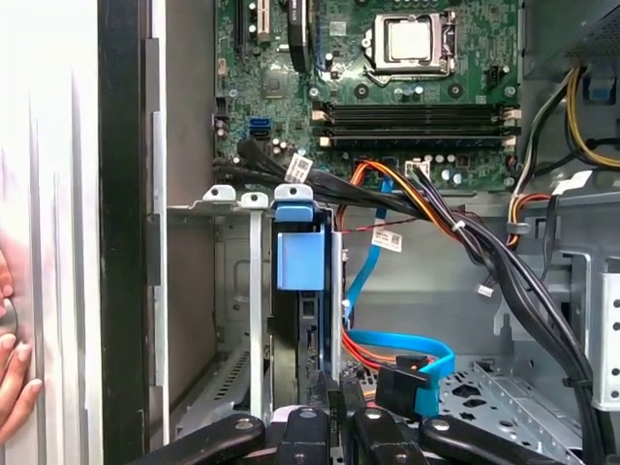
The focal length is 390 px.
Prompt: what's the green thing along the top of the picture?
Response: a computer motherboard

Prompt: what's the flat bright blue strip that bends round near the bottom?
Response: It's a flat blue cable, likely a data cable.

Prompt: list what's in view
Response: motherboard, cpu, memory slots, cables, metal case, black gripper, fingers

Prompt: From this vantage point, how far off is the point @ <300, 291> in inches? Leave out the unit.
Response: 7.1

